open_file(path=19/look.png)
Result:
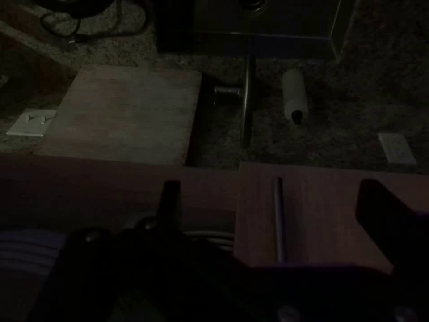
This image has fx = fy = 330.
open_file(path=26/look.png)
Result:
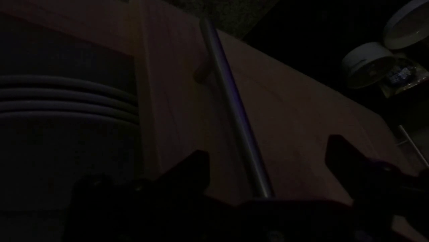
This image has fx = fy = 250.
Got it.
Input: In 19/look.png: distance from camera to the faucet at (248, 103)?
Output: 73.4 centimeters
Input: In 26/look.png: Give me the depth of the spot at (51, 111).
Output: 16.3 centimeters
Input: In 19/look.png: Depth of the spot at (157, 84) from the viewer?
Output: 98.4 centimeters
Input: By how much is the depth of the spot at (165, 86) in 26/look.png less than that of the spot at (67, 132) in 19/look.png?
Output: 68.5 centimeters
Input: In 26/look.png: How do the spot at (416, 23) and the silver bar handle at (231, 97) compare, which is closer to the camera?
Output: the silver bar handle at (231, 97)
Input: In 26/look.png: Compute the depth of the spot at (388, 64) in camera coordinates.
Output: 107.0 centimeters
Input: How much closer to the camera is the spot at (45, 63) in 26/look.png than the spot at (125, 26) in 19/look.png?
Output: 78.4 centimeters
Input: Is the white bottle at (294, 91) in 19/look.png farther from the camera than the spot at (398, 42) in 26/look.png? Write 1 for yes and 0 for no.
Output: 0
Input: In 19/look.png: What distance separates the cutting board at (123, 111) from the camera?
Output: 90.3 centimeters
